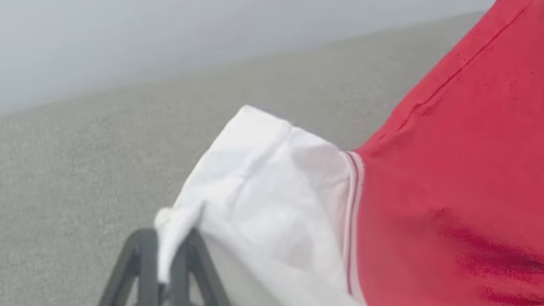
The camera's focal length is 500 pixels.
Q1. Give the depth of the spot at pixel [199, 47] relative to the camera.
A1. 68.8 cm

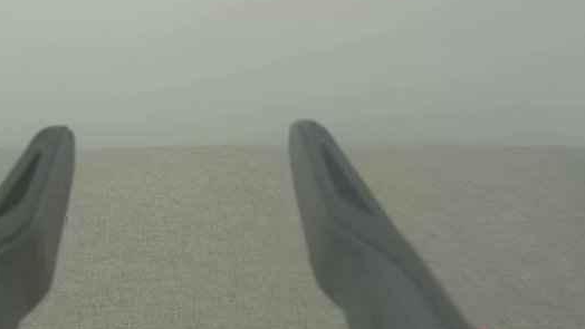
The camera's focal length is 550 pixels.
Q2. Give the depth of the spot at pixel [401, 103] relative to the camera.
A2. 74.3 cm

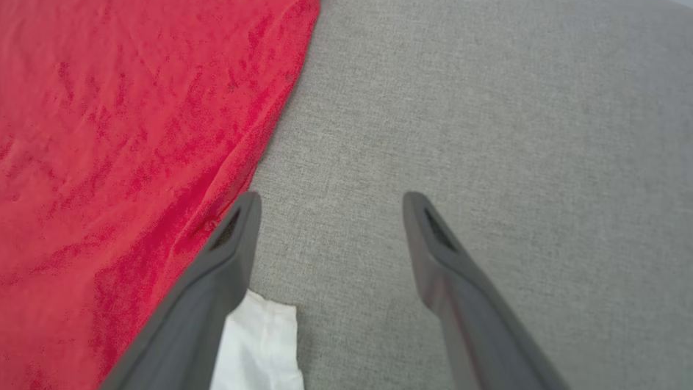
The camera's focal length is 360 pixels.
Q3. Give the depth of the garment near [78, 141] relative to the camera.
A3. 23.8 cm

